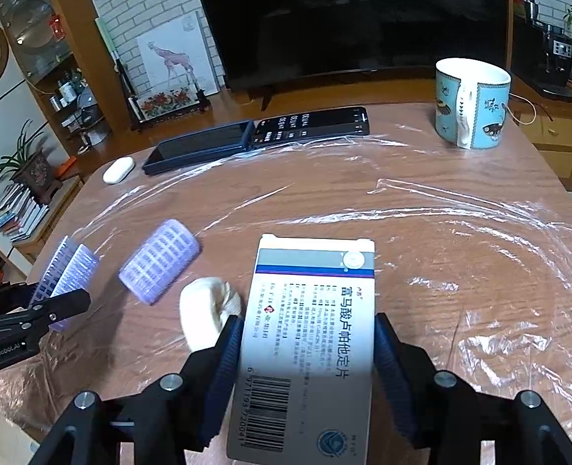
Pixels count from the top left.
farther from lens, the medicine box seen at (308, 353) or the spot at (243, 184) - The spot at (243, 184).
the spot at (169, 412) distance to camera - 6.3 centimetres.
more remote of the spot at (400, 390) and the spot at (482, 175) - The spot at (482, 175).
